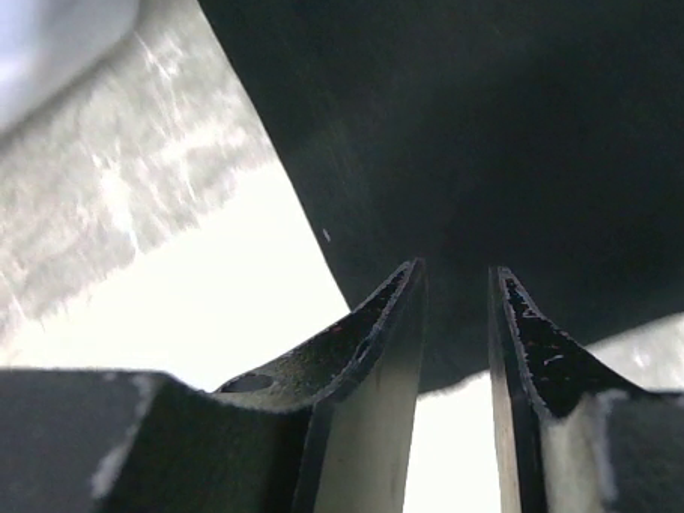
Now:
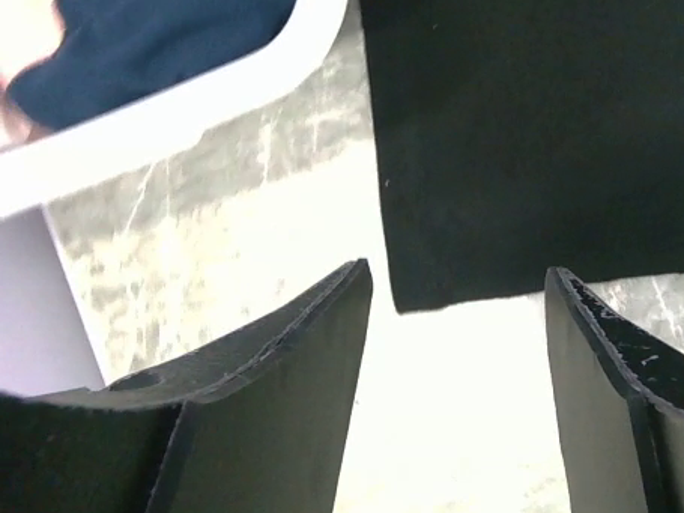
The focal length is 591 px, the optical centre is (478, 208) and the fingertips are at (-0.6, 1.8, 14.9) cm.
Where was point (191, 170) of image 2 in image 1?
[30, 258]
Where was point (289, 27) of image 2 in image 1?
out of view
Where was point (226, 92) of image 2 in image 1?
out of view
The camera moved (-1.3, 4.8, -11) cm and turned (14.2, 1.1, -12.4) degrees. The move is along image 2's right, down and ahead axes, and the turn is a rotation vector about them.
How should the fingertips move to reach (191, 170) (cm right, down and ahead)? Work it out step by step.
Match in image 1: (30, 258)
Lens distortion: small
Without the rotation = (30, 258) rotated by (-14.2, -1.1, 12.4) degrees = (-20, 306)
Disparity in x = -20 − 191 = -211 px
Pixels from centre = -20 − 478 = -498 px
Depth = (focal length × move right − pixels from centre × move ahead) / disparity = (591 × (-1.3) − (-498) × (-11)) / (-211) = (-768.3 − 5478) / (-211) = -6246.3 / (-211) = 29.6 cm
Right of the camera = (x − centre x) × depth / focal length = (191 − 478) × 29.6 / 591 = -14.4 cm
Down from the camera = (y − centre y) × depth / focal length = (170 − 208) × 29.6 / 591 = -1.9 cm
Offset = (right, down, depth) − fingertips = (-14.4, -1.9, 29.6) − (-0.6, 1.8, 14.9) = (-13.8, -3.7, 14.7) cm
Between the fingers? no
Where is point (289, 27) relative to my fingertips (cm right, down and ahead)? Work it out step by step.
Match in image 1: out of view, so can't triangulate
Estimated depth ≈ 17.2 cm
Right of the camera = (x − centre x) × depth / focal length = (289 − 478) × 17.2 / 591 = -5.5 cm
Down from the camera = (y − centre y) × depth / focal length = (27 − 208) × 17.2 / 591 = -5.3 cm
Offset = (right, down, depth) − fingertips = (-5.5, -5.3, 17.2) − (-0.6, 1.8, 14.9) = (-4.9, -7.1, 2.3) cm
Between the fingers? no
